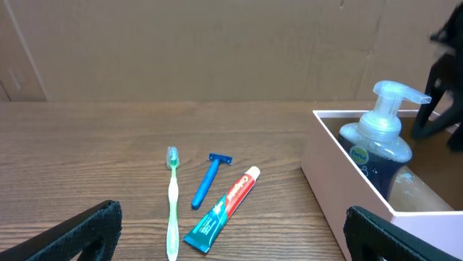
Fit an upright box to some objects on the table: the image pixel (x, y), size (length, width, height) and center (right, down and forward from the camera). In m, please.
- toothpaste tube: [202, 235], [0.136, 0.029, 0.020], [-0.002, 0.097, 0.304] m
- blue razor: [215, 159], [0.111, 0.034, 0.015], [-0.027, 0.073, 0.348] m

